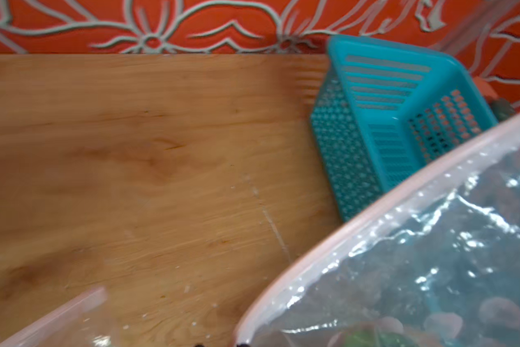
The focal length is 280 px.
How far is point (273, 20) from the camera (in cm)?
42.0
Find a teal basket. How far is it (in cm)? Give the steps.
Pixel: (401, 105)
Opposite edges: (317, 143), (450, 56)
Size in the image = √((450 − 317)² + (143 − 56)²) = 159 px
Actual size ≈ 23.9 cm
Distance from the camera = focal length × actual size ÷ size in the image = 280 × 23.9 ÷ 159 = 42.1 cm
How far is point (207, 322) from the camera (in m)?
0.276
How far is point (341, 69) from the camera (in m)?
0.321
